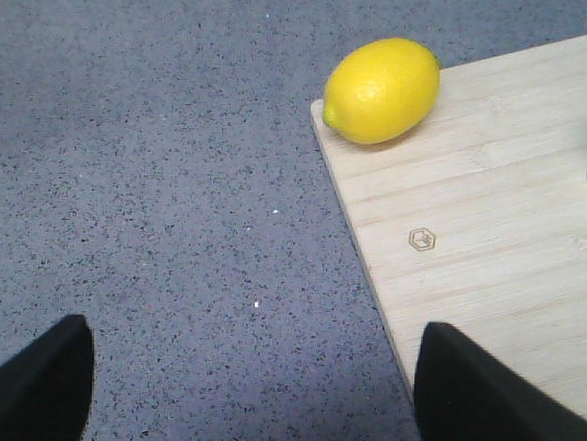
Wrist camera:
For alignment with the lemon, how should the TCP move across and up or down in its own frame in cm? Tell me briefly. About 8.4 cm right and 1.5 cm up.
How far forward of the tool tip is the lemon, along the tool axis in cm? Tell me briefly. Something like 25.6 cm.
